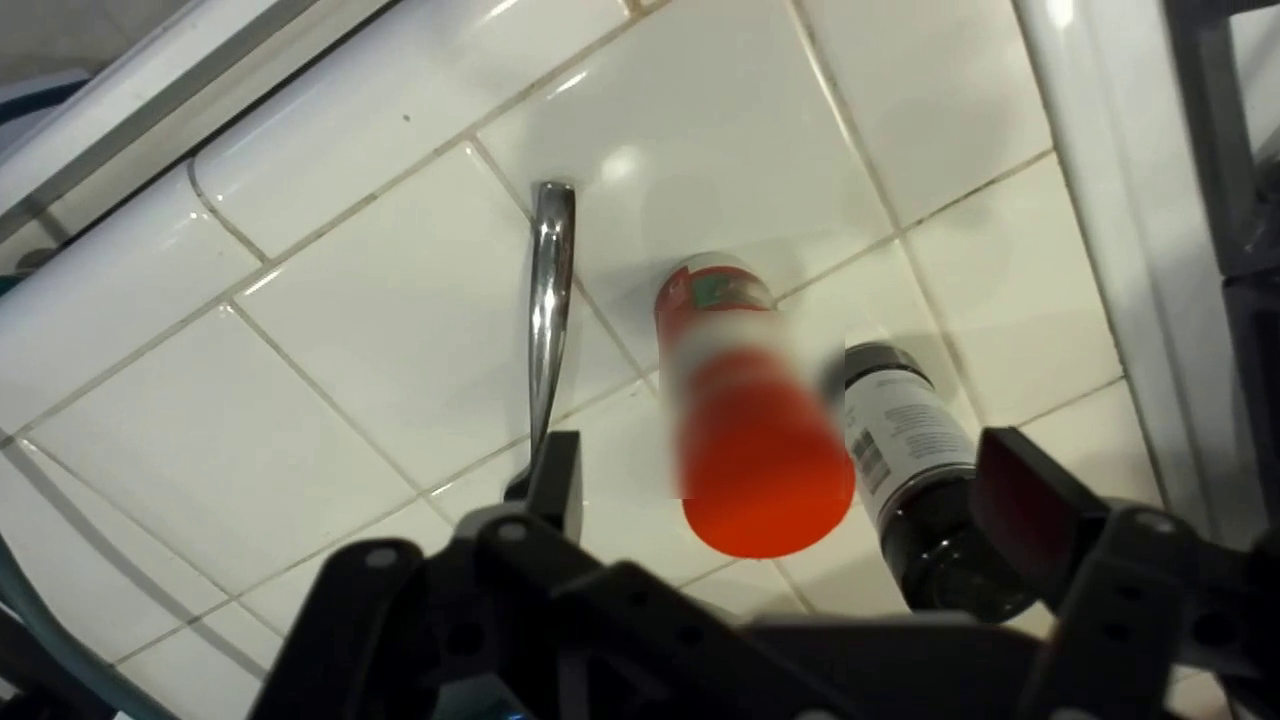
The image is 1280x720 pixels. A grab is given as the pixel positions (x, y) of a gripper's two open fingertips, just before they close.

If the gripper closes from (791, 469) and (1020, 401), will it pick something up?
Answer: No

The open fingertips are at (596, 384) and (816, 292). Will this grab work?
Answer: No

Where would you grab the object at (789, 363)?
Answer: [[636, 460], [864, 392]]

